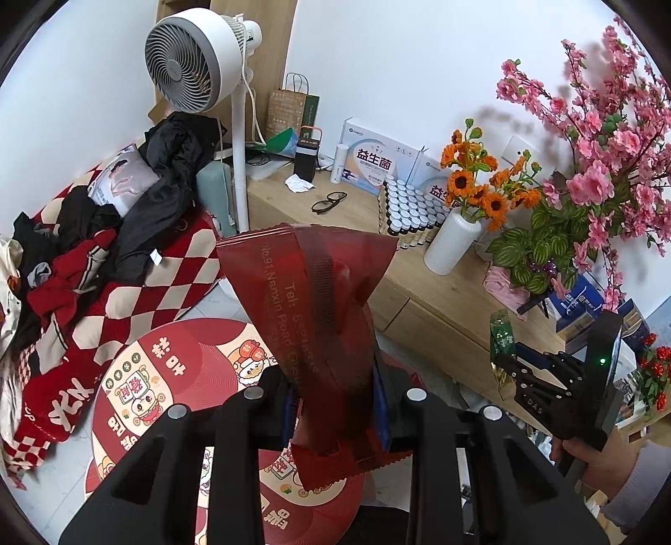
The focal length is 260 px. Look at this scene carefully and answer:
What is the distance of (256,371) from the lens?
1.565 feet

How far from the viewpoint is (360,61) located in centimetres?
66.7

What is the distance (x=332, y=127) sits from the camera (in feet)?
2.981

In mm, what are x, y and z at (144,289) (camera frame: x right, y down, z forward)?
(-613, 34, 669)

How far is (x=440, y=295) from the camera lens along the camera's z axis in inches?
26.84

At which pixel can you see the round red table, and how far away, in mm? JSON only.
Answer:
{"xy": [176, 377], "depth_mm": 426}

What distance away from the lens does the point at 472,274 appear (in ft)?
2.486

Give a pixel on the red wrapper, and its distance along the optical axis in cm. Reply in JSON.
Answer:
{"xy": [319, 319], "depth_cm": 8.4}

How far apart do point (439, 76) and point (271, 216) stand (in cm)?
72.7

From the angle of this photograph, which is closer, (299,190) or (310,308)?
(310,308)

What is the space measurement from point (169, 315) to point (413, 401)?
101.8cm

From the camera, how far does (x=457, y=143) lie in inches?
18.90

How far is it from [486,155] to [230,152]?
2.671ft

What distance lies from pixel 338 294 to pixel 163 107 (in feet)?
4.224

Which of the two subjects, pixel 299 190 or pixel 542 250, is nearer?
pixel 542 250

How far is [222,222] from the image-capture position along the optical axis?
2.934 ft

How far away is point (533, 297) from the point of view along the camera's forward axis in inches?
27.67

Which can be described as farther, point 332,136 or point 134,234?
point 332,136

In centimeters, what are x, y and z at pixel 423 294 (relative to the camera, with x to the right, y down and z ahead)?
(24.5, 4.5, 67.3)
